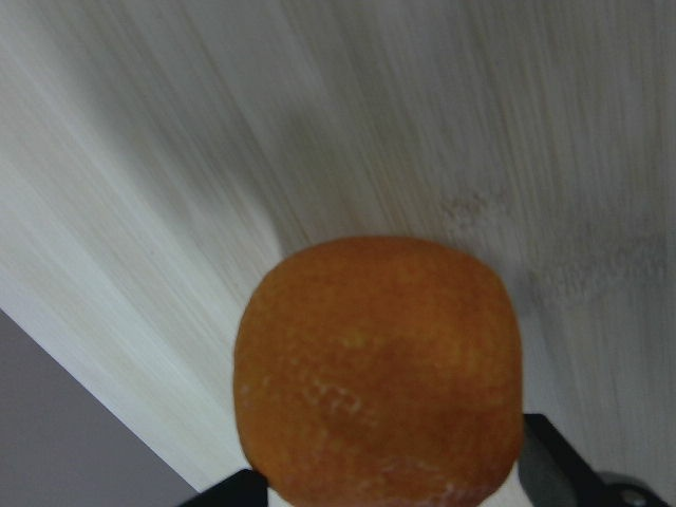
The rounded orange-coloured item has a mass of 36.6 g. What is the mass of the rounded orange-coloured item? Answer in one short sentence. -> Its mass is 36.6 g.
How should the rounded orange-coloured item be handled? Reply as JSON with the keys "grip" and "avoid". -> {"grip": "gentle and even, from the sides", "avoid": "squeezing hard or dropping it"}
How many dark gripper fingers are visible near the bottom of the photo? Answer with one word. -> Two
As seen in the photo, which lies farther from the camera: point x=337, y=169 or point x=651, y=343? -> Point x=651, y=343
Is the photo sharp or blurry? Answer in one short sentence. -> The photo looks soft and somewhat blurry.
